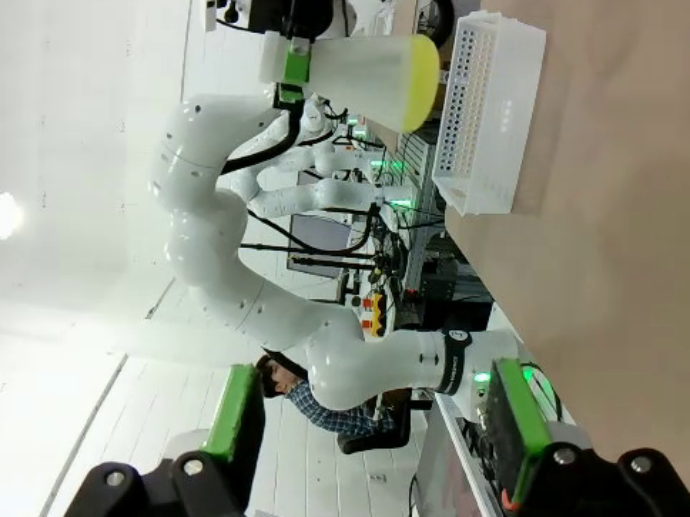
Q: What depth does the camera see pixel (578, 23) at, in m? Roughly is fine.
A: 0.53 m.
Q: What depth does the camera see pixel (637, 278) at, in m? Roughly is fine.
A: 0.42 m.
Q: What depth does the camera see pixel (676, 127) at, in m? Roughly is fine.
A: 0.37 m.
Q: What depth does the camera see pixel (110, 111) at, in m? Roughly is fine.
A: 3.88 m.
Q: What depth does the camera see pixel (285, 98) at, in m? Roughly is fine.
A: 0.50 m.
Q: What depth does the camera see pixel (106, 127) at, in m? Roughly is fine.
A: 3.93 m.
